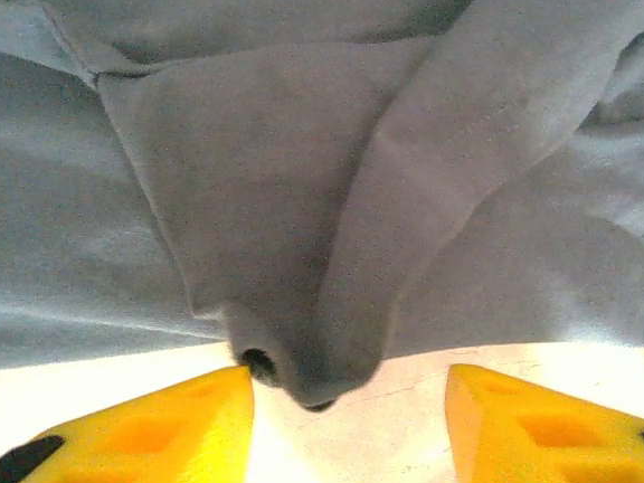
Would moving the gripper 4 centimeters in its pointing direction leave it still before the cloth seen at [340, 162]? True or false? true
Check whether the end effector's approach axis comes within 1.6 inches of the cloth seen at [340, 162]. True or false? true
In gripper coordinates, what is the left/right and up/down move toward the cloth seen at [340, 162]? 0.2 centimeters left / 2.7 centimeters up
